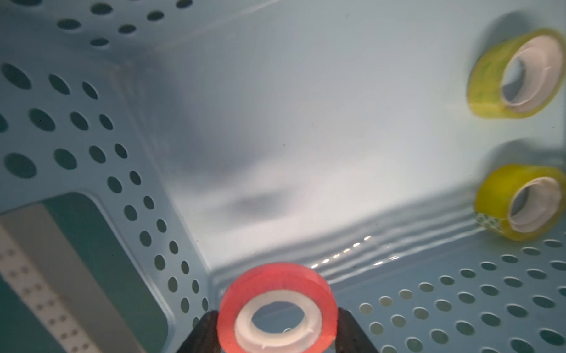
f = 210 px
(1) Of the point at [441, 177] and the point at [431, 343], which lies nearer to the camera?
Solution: The point at [431, 343]
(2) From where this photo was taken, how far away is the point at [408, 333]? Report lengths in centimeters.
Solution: 13.3cm
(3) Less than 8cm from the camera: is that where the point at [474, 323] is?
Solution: Nope
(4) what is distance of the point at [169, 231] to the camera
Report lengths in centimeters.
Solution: 13.4cm
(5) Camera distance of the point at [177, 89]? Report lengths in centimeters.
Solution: 12.9cm
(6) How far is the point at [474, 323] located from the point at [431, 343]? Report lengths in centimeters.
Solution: 3.0cm
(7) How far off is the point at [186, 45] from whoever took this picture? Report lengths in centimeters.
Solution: 12.4cm
